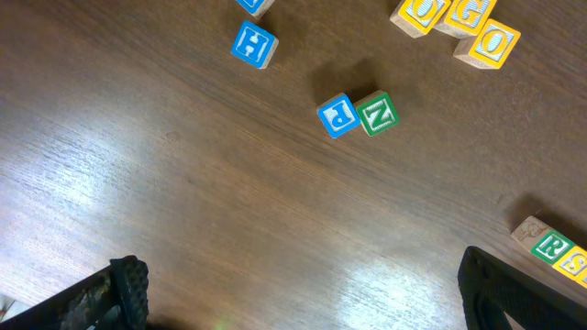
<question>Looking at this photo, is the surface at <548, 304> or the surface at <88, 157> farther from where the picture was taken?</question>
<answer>The surface at <88, 157> is more distant.</answer>
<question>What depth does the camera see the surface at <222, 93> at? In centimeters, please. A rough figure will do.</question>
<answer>30 cm, roughly.</answer>
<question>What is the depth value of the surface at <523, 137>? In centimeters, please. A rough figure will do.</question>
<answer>29 cm from the camera.</answer>
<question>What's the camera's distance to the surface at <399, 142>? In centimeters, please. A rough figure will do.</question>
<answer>Its depth is about 30 cm.</answer>
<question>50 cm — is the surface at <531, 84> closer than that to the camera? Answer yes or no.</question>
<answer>Yes.</answer>
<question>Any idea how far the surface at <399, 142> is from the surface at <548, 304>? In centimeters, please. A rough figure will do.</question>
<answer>My estimate is 25 cm.</answer>
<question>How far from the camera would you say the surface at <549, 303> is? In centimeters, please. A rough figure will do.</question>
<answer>Estimated at 6 cm.</answer>
